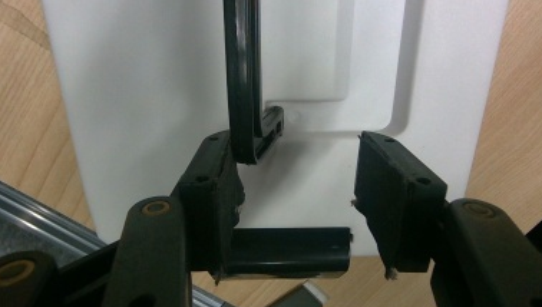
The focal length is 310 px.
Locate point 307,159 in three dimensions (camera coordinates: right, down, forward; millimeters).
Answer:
(16, 3, 138)

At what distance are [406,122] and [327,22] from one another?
2.07 inches

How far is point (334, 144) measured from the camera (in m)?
0.136

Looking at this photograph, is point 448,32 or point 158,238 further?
point 448,32

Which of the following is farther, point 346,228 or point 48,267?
point 346,228

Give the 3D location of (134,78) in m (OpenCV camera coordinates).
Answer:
(-0.056, -0.031, 0.127)

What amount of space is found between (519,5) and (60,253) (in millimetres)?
1025

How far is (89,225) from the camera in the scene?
0.561 ft

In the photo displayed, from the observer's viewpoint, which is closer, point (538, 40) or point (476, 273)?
point (476, 273)

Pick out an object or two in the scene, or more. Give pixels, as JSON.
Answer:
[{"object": "black handle", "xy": [245, 66]}]

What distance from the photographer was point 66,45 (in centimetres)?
12.1

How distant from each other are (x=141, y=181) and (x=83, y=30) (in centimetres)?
6.6

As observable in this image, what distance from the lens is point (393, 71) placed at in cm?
12.6

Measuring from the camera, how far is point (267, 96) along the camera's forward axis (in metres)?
0.129

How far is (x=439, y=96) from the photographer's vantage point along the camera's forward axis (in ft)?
0.413

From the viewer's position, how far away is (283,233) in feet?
0.475

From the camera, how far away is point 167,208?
2.90 inches

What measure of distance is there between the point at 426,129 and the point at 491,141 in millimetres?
55
